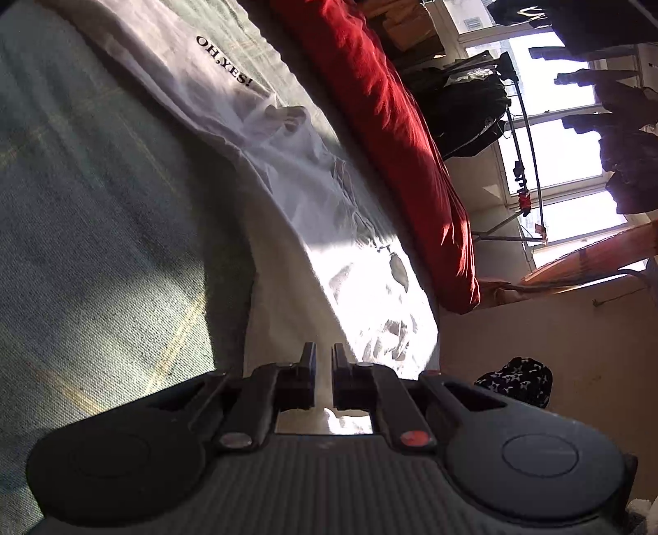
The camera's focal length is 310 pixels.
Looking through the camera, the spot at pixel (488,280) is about 78 inches away.
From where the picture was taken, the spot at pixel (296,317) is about 9 inches away.
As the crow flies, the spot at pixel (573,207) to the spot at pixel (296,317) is 126 inches.
